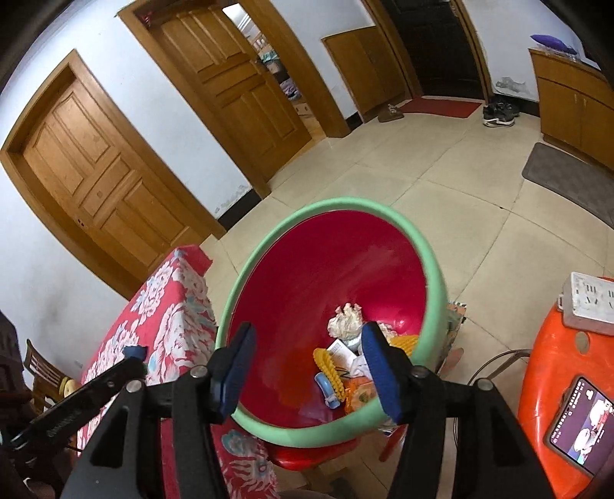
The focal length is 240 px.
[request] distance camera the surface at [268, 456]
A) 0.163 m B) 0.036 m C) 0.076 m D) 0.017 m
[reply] A
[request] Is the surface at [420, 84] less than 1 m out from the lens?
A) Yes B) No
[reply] B
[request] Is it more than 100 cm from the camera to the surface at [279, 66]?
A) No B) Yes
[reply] B
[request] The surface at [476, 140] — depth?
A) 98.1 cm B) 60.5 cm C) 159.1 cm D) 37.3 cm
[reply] A
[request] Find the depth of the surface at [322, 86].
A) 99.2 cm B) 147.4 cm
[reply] B
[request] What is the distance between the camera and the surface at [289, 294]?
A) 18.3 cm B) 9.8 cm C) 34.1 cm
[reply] C
